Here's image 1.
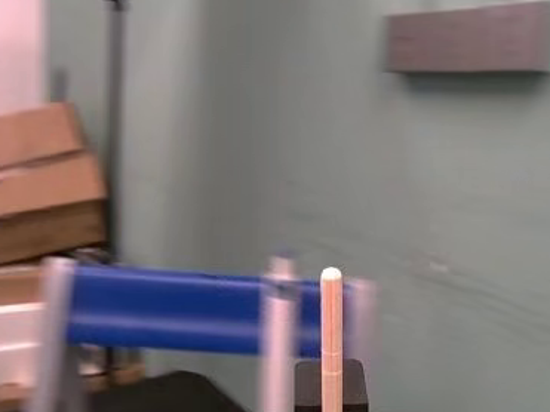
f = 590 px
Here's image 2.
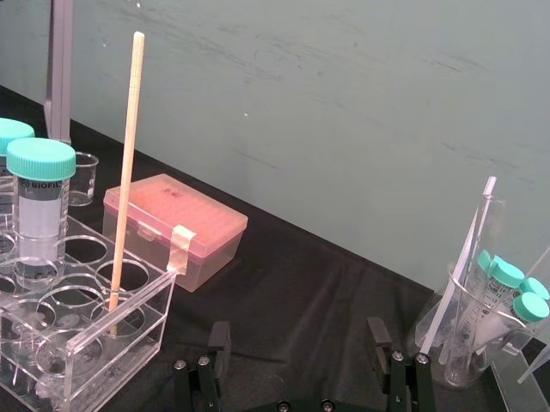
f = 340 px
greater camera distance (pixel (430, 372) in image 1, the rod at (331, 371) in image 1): pixel (430, 372) in image 1
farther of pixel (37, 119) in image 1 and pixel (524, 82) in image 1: pixel (37, 119) in image 1
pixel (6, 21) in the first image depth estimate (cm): 241
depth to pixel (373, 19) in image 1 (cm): 94
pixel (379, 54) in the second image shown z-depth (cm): 64
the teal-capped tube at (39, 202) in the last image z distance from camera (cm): 20
